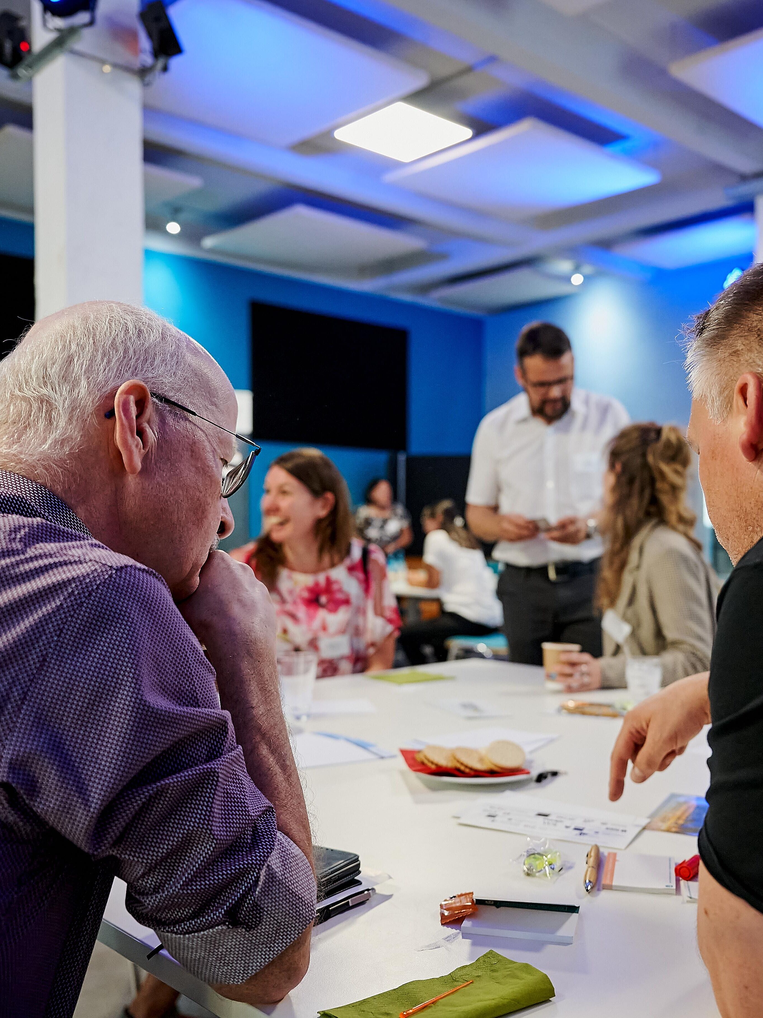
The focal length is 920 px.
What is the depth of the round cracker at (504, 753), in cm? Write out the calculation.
Endpoints: (482, 753), (525, 753)
Actual span ≈ 7.2 cm
Span in the image = 525 - 482 = 43 px
Distance from the camera = focal length * actual span / span in the image = 920 * 7.2 / 43 = 154.0 cm
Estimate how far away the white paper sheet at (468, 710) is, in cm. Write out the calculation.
Endpoints: (437, 707), (507, 713)
Actual span ≈ 16.4 cm
Span in the image = sqrt((507 - 437)^2 + (713 - 707)^2) = 70 px
Distance from the camera = focal length * actual span / span in the image = 920 * 16.4 / 70 = 215.5 cm
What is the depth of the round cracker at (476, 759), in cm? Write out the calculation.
Endpoints: (452, 752), (494, 765)
Actual span ≈ 7.4 cm
Span in the image = sqrt((494 - 452)^2 + (765 - 752)^2) = 44 px
Distance from the camera = focal length * actual span / span in the image = 920 * 7.4 / 44 = 154.7 cm
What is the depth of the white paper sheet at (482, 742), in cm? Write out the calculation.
Endpoints: (410, 740), (544, 746)
Actual span ≈ 26.9 cm
Span in the image = sqrt((544 - 410)^2 + (746 - 740)^2) = 134 px
Distance from the camera = focal length * actual span / span in the image = 920 * 26.9 / 134 = 184.7 cm
